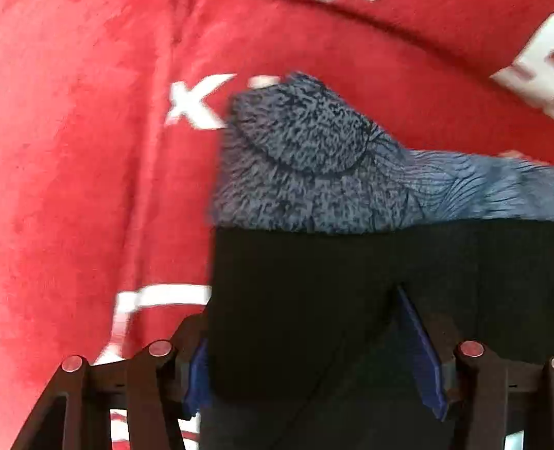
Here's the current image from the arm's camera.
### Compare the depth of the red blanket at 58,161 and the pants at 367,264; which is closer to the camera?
The pants

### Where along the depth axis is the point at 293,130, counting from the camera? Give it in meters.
0.127 meters

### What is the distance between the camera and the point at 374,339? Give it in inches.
4.5 inches

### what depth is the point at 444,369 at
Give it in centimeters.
6.7 centimeters

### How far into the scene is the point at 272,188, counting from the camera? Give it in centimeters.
12.2 centimeters

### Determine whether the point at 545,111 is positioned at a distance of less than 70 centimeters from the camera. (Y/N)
Y

